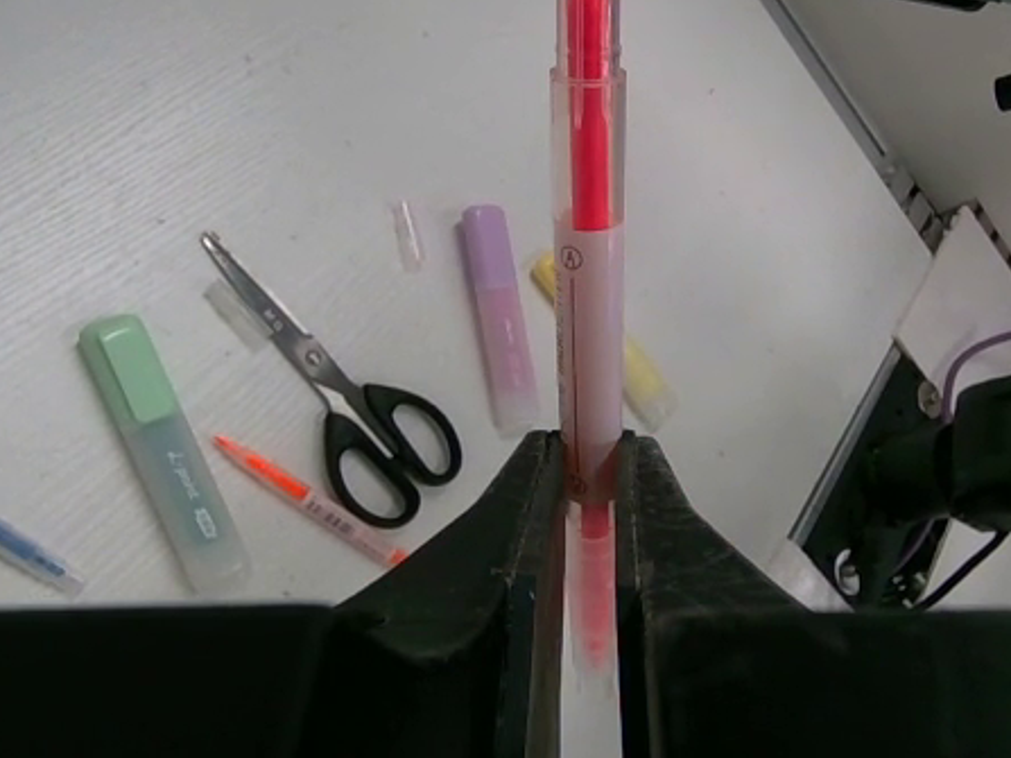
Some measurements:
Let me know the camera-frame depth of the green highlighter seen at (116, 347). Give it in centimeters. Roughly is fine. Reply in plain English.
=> The distance from the camera to the green highlighter seen at (116, 347) is 35 cm.
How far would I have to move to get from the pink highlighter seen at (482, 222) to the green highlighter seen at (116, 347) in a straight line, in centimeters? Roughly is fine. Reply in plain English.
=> Measured in 3D, the distance from the pink highlighter seen at (482, 222) to the green highlighter seen at (116, 347) is 18 cm.
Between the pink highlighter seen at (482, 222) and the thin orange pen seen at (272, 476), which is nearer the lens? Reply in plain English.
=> Of the two, the thin orange pen seen at (272, 476) and the pink highlighter seen at (482, 222), the one nearest the camera is the thin orange pen.
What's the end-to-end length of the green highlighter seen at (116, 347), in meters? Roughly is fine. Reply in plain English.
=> The object referred to as the green highlighter seen at (116, 347) is roughly 0.12 m long.
